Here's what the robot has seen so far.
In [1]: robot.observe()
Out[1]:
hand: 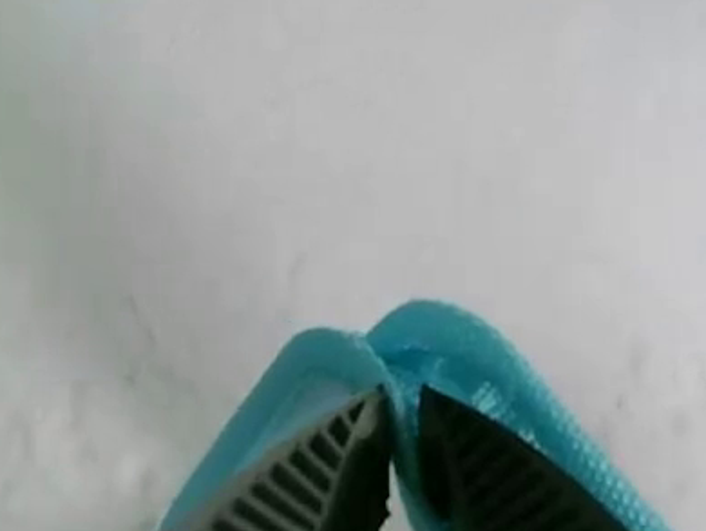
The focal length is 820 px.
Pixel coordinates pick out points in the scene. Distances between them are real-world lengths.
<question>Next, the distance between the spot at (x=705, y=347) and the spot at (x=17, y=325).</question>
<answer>24.9 cm</answer>
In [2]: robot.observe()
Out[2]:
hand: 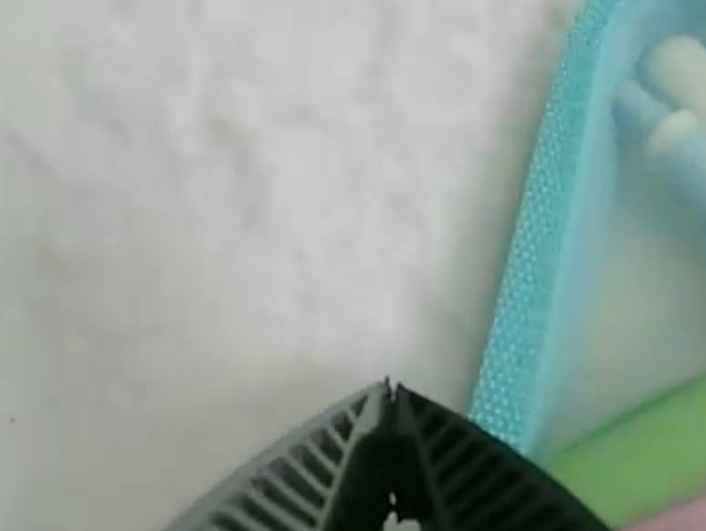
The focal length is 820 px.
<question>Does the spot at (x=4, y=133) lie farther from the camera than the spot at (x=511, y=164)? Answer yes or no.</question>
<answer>yes</answer>
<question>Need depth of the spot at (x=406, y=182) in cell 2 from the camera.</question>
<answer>16.4 cm</answer>
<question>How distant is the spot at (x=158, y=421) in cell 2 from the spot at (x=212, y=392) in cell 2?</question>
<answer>1.3 cm</answer>
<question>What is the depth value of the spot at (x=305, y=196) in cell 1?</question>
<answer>30.1 cm</answer>
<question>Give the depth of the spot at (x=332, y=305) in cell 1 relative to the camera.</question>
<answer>29.8 cm</answer>
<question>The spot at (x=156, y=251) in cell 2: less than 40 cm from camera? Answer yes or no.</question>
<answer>yes</answer>
